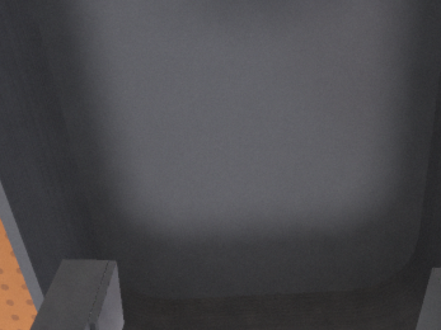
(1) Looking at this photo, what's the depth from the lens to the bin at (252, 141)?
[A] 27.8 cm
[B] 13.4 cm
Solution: A
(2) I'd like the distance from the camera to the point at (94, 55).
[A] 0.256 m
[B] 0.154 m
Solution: A
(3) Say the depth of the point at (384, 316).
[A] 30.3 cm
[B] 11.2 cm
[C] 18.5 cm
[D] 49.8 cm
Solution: A
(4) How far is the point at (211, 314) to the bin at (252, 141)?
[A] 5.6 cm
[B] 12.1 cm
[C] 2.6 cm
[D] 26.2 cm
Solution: B
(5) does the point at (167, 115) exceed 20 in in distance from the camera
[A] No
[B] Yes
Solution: A
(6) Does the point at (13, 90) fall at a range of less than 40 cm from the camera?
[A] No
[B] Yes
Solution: B
